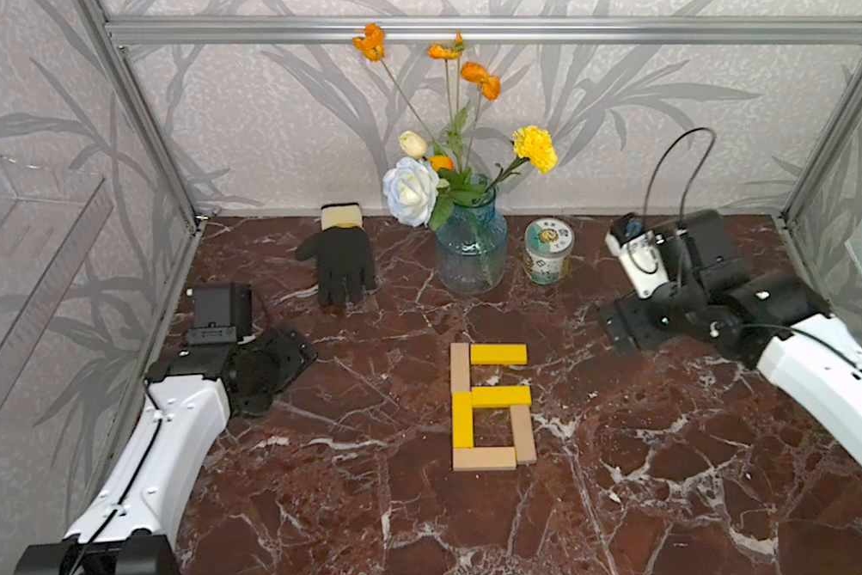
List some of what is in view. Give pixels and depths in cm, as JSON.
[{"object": "yellow block", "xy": [463, 404], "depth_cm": 96.6}, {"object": "yellow block near vase", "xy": [479, 355], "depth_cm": 102.2}, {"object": "short natural wooden block", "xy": [459, 352], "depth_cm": 102.0}, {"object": "yellow block", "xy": [485, 395], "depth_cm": 98.0}, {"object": "natural wooden block", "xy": [501, 459], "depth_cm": 91.2}, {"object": "natural wooden block", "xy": [522, 441], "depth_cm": 92.5}]
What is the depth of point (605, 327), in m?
0.725
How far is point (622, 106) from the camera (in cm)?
110.0
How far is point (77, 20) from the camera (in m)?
0.923
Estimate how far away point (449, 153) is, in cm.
99.0
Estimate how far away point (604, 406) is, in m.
0.974
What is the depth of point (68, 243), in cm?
70.6
